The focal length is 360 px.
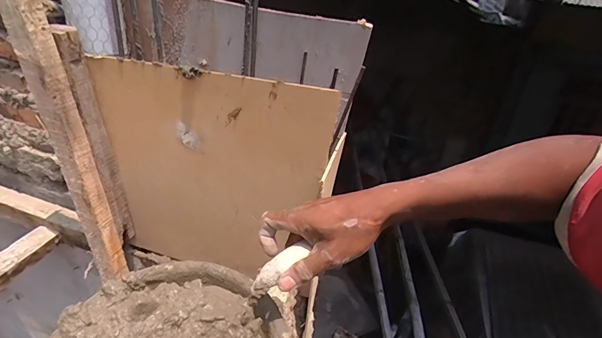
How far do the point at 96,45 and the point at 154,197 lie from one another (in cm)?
30.3

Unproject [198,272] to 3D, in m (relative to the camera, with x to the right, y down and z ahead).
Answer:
(-0.134, 0.135, 0.469)

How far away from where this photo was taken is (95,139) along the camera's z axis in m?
0.644

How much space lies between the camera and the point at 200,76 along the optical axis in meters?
0.556

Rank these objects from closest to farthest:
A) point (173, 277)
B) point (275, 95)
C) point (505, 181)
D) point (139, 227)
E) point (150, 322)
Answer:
point (150, 322) < point (505, 181) < point (173, 277) < point (275, 95) < point (139, 227)

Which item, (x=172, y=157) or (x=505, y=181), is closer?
(x=505, y=181)

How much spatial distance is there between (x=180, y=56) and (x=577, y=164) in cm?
63.8

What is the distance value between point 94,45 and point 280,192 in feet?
1.342

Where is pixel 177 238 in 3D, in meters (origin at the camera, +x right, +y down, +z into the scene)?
(-0.267, 0.150, 0.776)

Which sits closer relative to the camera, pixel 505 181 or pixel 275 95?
pixel 505 181

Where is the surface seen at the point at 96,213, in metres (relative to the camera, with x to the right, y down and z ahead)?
(-0.391, 0.084, 0.688)

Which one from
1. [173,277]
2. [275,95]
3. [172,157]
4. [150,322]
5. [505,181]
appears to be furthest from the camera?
[172,157]

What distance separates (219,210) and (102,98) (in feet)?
0.945

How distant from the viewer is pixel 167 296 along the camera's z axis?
1.130 ft

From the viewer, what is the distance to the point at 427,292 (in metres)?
1.643

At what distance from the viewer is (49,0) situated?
2.274ft

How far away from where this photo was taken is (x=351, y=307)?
2.097 m

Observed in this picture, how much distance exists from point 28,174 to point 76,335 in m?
0.748

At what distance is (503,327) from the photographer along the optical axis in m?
1.992

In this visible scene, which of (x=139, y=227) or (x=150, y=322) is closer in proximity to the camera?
(x=150, y=322)

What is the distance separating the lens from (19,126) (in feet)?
2.642

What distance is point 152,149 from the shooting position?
2.213 ft

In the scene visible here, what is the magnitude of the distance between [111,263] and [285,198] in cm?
41.6
